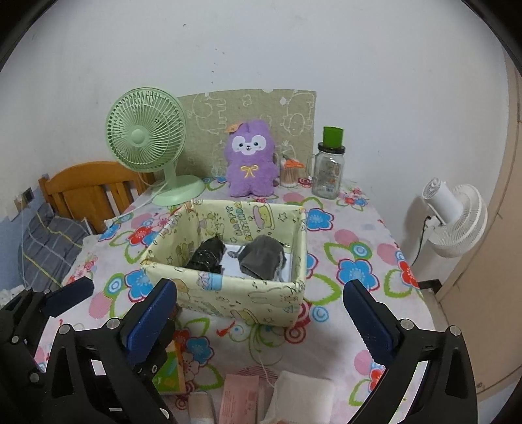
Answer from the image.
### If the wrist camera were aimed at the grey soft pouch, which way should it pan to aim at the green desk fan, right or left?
left

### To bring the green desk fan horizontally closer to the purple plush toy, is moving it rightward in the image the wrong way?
no

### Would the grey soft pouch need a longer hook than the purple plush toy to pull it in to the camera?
no

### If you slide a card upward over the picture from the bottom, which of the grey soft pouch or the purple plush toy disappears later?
the purple plush toy

